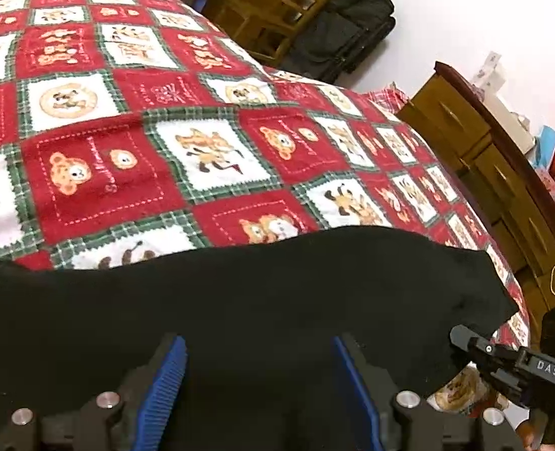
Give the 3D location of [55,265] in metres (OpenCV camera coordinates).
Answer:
(-0.117, 0.018, 0.131)

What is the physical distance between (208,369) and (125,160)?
0.148 m

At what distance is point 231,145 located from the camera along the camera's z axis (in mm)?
258

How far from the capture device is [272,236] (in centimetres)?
21.8

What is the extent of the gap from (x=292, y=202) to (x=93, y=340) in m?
0.184

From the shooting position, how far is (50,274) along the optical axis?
0.119 metres

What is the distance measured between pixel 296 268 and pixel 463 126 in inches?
41.59

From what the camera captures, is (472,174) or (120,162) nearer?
(120,162)

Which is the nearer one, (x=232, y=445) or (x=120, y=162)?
(x=232, y=445)

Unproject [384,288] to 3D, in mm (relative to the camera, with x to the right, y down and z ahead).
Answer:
(81, 45, 218)

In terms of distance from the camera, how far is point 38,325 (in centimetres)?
10.2

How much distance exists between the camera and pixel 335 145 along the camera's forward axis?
0.335 meters

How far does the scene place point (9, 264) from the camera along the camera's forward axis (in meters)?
0.112

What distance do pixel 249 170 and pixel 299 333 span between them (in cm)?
14.0

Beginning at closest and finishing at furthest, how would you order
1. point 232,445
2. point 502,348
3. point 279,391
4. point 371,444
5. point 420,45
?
point 371,444, point 232,445, point 279,391, point 502,348, point 420,45

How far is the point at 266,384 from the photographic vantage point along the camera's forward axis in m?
0.138

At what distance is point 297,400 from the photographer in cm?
14.0

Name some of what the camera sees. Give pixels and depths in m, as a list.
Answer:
- black pants [175,319]: 0.137 m
